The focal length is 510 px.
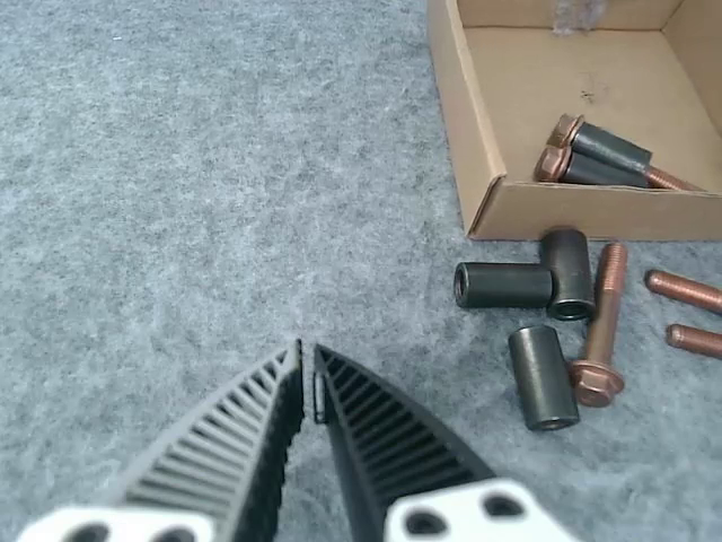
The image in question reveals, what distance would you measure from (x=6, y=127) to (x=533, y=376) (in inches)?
10.74

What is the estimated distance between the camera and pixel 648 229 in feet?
0.75

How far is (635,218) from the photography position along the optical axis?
0.22 metres

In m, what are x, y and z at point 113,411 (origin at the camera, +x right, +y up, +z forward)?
(-0.088, -0.049, 0.183)

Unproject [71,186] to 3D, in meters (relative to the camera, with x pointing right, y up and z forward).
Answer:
(-0.132, 0.040, 0.234)

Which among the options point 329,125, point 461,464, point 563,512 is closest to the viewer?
point 461,464

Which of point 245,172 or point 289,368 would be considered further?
point 245,172

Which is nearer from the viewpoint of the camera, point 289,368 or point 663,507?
point 289,368

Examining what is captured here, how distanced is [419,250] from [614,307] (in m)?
0.08

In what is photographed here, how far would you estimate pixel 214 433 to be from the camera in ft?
0.31

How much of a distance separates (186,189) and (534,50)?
22.9cm

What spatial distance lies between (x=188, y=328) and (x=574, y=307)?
15.3 cm

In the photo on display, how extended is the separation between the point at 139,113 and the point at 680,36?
32.4 centimetres

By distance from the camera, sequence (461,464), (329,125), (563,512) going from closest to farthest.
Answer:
(461,464), (563,512), (329,125)

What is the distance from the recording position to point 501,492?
0.256 ft

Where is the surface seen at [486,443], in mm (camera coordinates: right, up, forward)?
(46, -61, 186)

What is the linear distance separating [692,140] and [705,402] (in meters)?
0.16

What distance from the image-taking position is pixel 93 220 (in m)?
0.22

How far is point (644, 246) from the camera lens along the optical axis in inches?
9.27

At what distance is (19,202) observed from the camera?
0.23 meters

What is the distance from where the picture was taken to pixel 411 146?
0.818 ft

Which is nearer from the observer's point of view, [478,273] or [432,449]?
[432,449]

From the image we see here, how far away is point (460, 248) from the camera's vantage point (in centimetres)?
22.3
